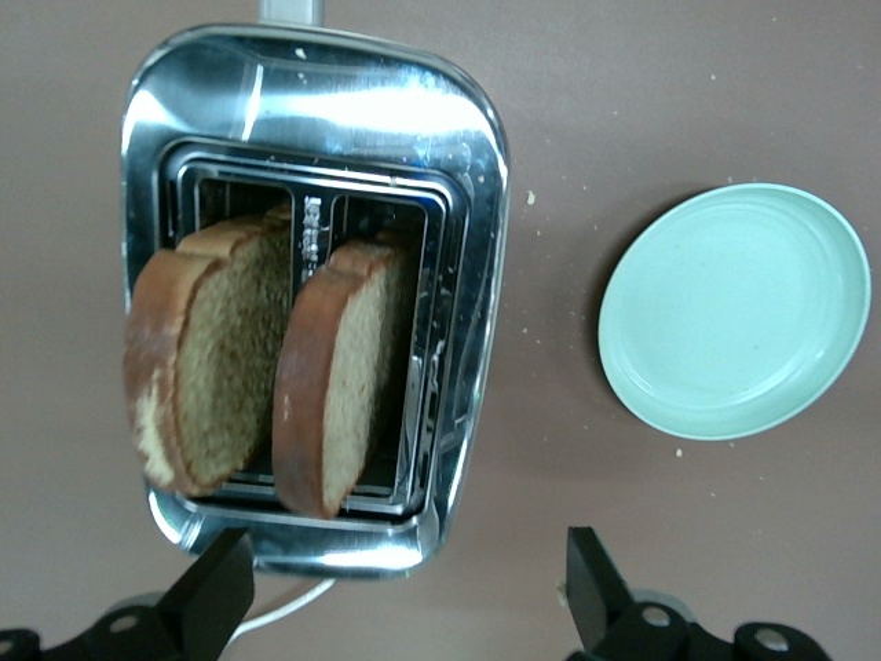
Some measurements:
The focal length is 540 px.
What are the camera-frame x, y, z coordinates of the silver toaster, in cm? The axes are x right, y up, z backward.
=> (-3.1, 7.5, -19.4)
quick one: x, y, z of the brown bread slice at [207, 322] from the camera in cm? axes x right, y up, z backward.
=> (-8.5, 0.5, -18.9)
